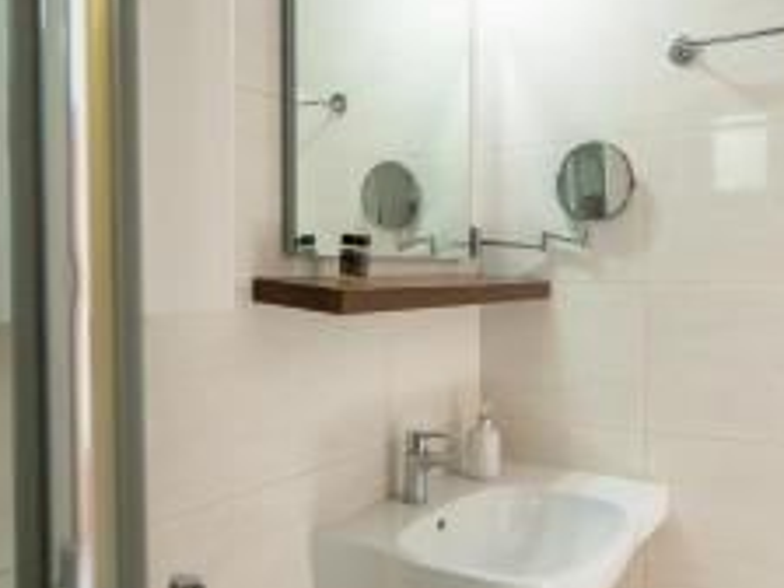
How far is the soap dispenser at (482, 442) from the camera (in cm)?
152.8
